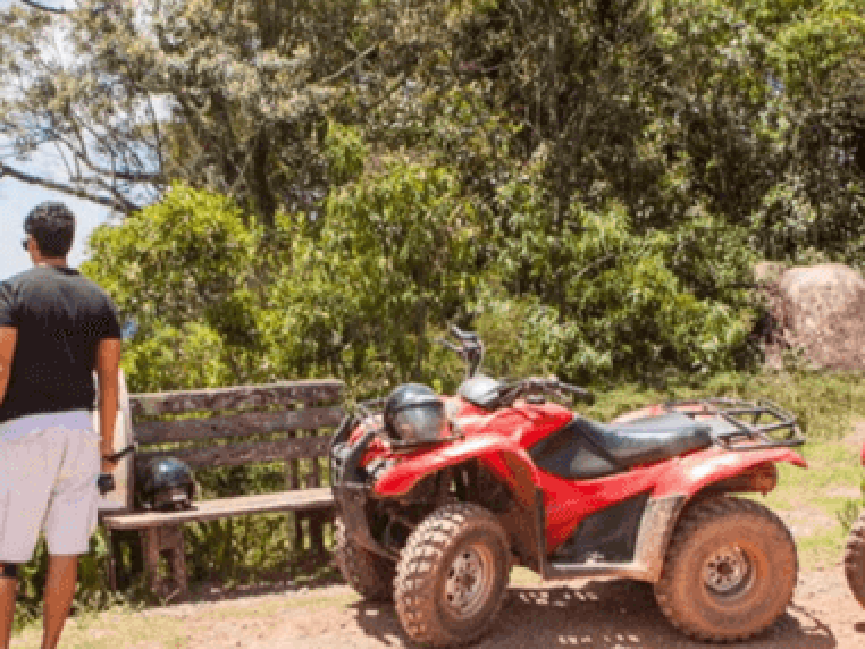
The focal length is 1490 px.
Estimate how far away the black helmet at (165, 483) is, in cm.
779.3
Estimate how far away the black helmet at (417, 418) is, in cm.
666.2
